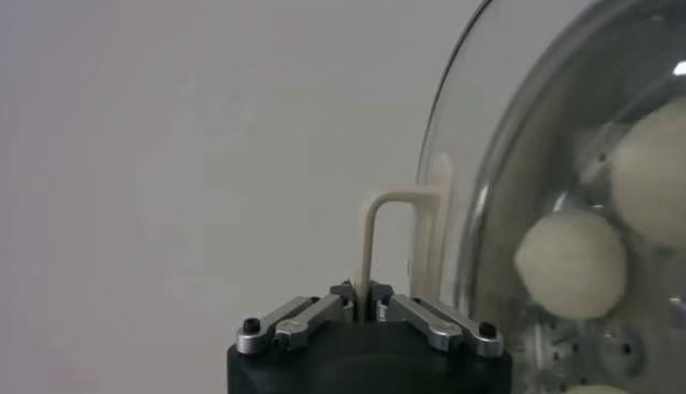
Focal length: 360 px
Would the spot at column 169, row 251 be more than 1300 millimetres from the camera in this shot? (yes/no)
no
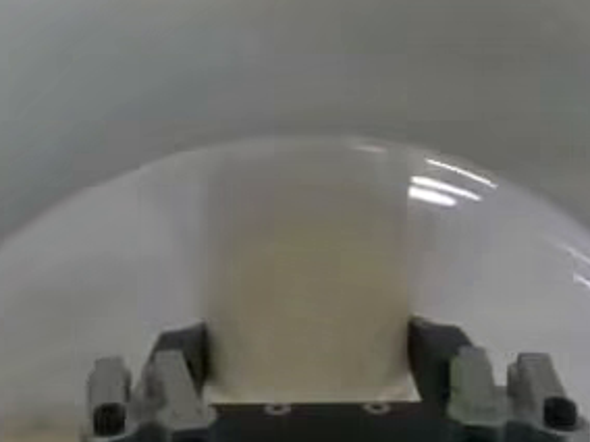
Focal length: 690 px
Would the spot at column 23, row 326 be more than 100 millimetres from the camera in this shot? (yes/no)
yes
